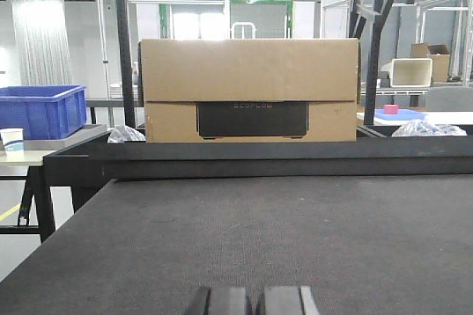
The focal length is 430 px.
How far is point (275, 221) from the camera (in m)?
0.674
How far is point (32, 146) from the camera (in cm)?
121.8
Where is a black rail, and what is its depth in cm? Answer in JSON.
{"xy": [283, 158], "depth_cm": 92.4}
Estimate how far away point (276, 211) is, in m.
0.715
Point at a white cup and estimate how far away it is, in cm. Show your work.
Location: (11, 139)
Edges: (11, 128), (12, 152)
Span in pixels = √((12 − 11)² + (152 − 128)²) = 24 px
True span ≈ 6.8 cm
Depth = focal length × true span / span in pixels = 430 × 6.8 / 24 = 121.8 cm
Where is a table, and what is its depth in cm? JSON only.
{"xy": [371, 246], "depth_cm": 57.5}
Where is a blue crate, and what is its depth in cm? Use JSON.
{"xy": [32, 110], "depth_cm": 119.5}
